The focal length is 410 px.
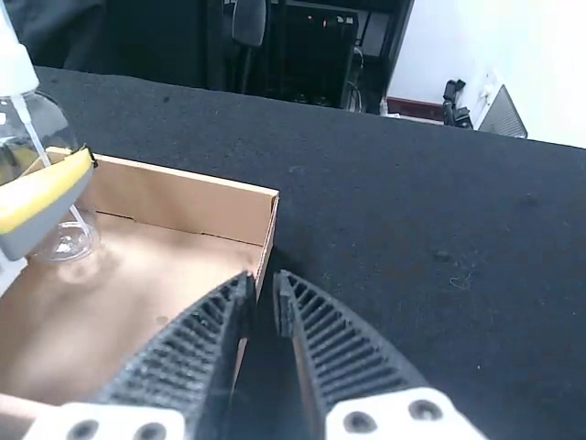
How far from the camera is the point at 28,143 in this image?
0.631 ft

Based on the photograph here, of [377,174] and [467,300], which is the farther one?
[377,174]

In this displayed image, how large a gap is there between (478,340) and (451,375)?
0.098 feet

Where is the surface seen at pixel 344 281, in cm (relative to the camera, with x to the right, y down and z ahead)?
(3.6, 4.4, 26.3)

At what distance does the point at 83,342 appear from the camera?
22.8 cm

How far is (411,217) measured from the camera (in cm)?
30.2

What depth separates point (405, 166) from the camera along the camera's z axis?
1.111 feet

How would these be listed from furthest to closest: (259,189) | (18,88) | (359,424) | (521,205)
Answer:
(521,205), (259,189), (18,88), (359,424)

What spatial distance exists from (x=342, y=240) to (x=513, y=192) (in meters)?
0.150

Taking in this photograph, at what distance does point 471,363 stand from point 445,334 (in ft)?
0.065

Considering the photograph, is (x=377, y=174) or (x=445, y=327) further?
(x=377, y=174)

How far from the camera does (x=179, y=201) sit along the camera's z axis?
0.264 metres

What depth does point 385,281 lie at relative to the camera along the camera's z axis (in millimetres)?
265

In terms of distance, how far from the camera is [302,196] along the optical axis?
0.309 meters

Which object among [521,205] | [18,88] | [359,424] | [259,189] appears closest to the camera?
[359,424]

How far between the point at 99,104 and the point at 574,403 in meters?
0.399

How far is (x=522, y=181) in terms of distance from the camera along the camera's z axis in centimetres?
33.7

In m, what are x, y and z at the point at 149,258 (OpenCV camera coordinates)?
(-0.088, 0.029, 0.267)

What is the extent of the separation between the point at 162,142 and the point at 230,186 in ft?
0.395

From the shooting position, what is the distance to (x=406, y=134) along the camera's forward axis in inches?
14.42

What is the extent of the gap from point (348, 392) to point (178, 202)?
20.3 cm

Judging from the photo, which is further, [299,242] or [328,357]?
[299,242]

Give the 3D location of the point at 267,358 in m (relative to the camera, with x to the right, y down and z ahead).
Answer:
(-0.011, 0.080, 0.229)
